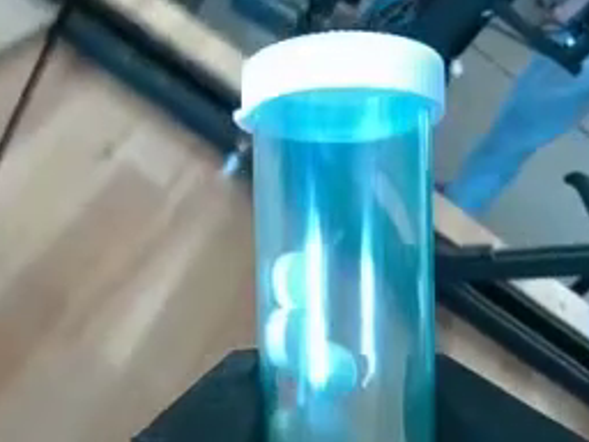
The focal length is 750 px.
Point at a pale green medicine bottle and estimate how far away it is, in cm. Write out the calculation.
Pixel: (343, 279)
Edges: (256, 301), (433, 301)
Size in the image = 433 − 256 = 177 px
Real size ≈ 2.3 cm
Depth = focal length × real size / size in the image = 750 × 2.3 / 177 = 9.7 cm
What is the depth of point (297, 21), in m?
2.414
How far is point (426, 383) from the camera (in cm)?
9.4
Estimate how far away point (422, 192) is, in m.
0.098
